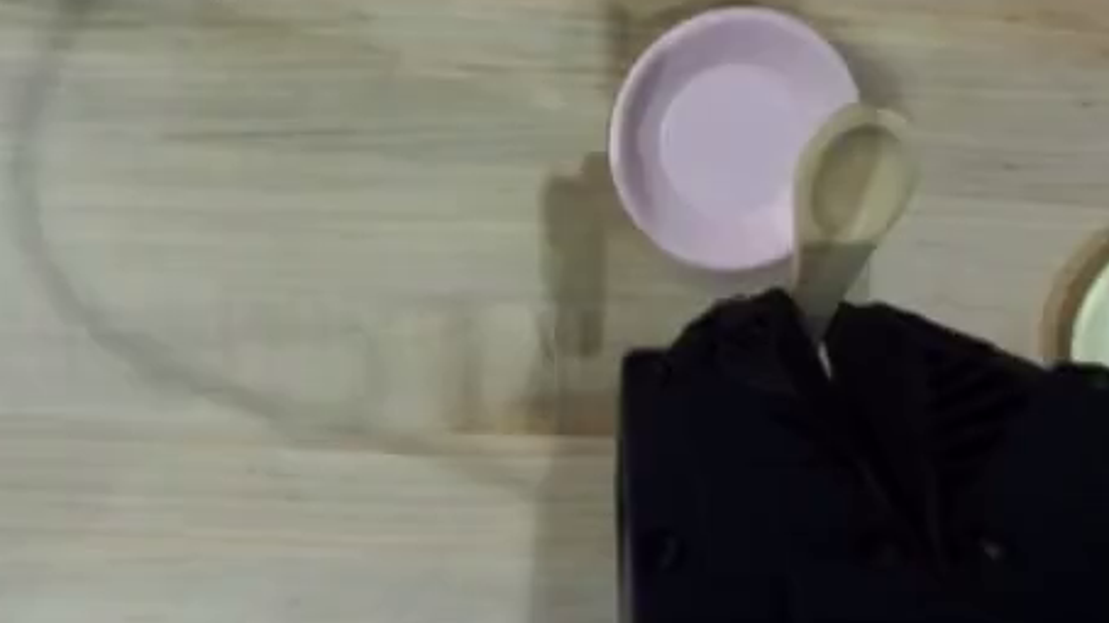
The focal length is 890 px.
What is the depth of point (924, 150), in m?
0.29
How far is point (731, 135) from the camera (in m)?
0.28
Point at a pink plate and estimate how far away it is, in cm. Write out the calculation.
Position in the image: (729, 140)
Edge pixels: (667, 252), (783, 12)
Size in the image = √((783 - 667)² + (252 - 12)²) = 267 px
True size ≈ 7.9 cm
Distance from the camera = focal length × true size / size in the image = 890 × 7.9 / 267 = 26.3 cm
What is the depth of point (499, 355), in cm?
29.2
